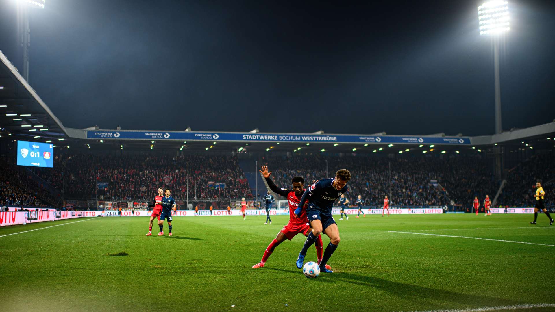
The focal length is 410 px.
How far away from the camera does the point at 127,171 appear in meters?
54.4

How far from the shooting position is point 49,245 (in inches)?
516

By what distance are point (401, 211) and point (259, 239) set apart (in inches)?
1586

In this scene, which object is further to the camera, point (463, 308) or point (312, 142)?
point (312, 142)

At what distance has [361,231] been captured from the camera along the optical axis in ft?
63.6

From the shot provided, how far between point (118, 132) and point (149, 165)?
321 inches

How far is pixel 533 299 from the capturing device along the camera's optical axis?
5754 mm

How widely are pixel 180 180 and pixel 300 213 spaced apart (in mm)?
47838

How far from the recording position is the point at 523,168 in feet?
188

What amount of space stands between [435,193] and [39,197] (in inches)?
1983

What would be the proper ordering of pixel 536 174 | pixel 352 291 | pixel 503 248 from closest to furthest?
1. pixel 352 291
2. pixel 503 248
3. pixel 536 174

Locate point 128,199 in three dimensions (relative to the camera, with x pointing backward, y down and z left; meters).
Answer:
(-48.94, 5.20, 17.95)

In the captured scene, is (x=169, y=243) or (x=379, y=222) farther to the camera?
(x=379, y=222)

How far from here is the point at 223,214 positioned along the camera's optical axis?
48.3 m

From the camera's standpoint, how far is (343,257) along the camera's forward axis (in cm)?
1006

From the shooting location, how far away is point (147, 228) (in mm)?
22125

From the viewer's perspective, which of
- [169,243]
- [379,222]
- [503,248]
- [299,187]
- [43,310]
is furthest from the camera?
[379,222]

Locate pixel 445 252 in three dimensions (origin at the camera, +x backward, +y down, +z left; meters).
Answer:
(-10.85, 2.57, -4.47)

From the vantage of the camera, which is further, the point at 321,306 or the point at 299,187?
the point at 299,187

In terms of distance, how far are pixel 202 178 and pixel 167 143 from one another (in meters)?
6.61

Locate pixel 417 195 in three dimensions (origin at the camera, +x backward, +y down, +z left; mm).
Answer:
(-58219, 5603, -20034)

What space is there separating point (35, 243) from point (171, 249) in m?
5.51

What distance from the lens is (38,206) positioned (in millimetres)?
39844
